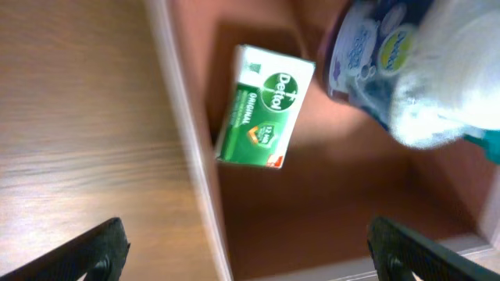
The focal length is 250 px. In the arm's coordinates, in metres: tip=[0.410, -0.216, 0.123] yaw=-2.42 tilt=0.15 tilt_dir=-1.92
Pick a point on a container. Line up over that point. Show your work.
Container: pixel (289, 215)
Going straight down, the gripper lands at: (232, 135)
Error right in the image: about 0.053 m
Error up in the image: about -0.088 m
Image right, in the arm's axes = (cos(yaw), sin(yaw)) = (cos(-2.42), sin(-2.42)) = (-0.751, -0.661)
Image up, in the arm's axes = (-sin(yaw), cos(yaw)) = (0.661, -0.751)
Move = error right * image right + error up * image up = 0.053 * (-0.751, -0.661) + (-0.088) * (0.661, -0.751) = (-0.098, 0.031) m
Target = tip + move = (0.410, -0.216) + (-0.098, 0.031) = (0.312, -0.185) m
Length of the move = sqrt((-0.098)^2 + 0.031^2) = 0.103 m
Lined up before moving (within 0.02 m)? 0.103 >= 0.02, so no
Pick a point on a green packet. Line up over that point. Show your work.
Green packet: pixel (273, 76)
Going straight down, the gripper lands at: (232, 135)
Error right in the image: about 0.029 m
Error up in the image: about 0.042 m
Image right, in the arm's axes = (cos(yaw), sin(yaw)) = (cos(-2.42), sin(-2.42)) = (-0.751, -0.661)
Image up, in the arm's axes = (-sin(yaw), cos(yaw)) = (0.661, -0.751)
Move = error right * image right + error up * image up = 0.029 * (-0.751, -0.661) + 0.042 * (0.661, -0.751) = (0.006, -0.051) m
Target = tip + move = (0.410, -0.216) + (0.006, -0.051) = (0.416, -0.267) m
Length of the move = sqrt(0.006^2 + (-0.051)^2) = 0.051 m
Lined up before moving (within 0.02 m)? 0.051 >= 0.02, so no
